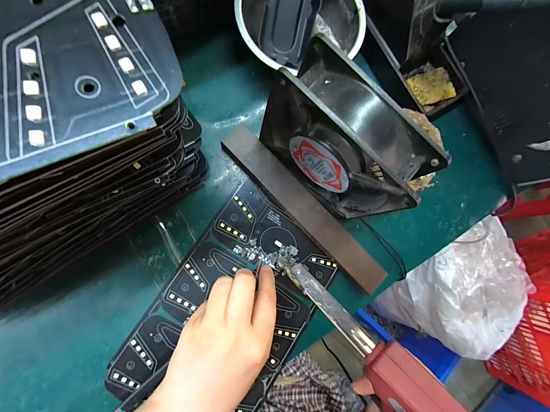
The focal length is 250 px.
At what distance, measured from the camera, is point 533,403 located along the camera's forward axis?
3.012ft

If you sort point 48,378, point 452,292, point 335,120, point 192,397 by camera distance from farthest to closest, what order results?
point 452,292, point 48,378, point 192,397, point 335,120

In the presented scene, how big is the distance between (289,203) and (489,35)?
0.255 m

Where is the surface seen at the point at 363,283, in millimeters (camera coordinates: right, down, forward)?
(86, 75, 243)

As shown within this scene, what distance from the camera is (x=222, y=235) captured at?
247 mm

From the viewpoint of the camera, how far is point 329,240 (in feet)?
0.809

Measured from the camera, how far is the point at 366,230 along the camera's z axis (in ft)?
0.880

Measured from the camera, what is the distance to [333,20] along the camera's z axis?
0.910 ft

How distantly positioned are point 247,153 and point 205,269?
120mm

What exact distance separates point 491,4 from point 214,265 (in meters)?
0.320

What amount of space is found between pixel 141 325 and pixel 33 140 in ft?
0.691

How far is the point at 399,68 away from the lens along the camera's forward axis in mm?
263

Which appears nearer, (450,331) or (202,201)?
(202,201)

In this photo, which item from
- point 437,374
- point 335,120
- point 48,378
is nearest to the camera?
point 335,120

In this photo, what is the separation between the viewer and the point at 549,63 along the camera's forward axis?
0.701ft

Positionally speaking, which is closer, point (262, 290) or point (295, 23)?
point (262, 290)

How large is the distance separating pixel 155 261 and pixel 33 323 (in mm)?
108

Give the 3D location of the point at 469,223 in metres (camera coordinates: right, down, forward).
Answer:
(0.223, 0.021, 0.286)

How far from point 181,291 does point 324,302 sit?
133 millimetres

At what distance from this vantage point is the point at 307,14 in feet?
0.841

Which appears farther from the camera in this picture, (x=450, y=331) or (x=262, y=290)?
(x=450, y=331)

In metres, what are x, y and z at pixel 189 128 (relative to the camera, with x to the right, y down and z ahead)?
(-0.071, -0.065, 0.209)

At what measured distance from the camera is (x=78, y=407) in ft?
0.705
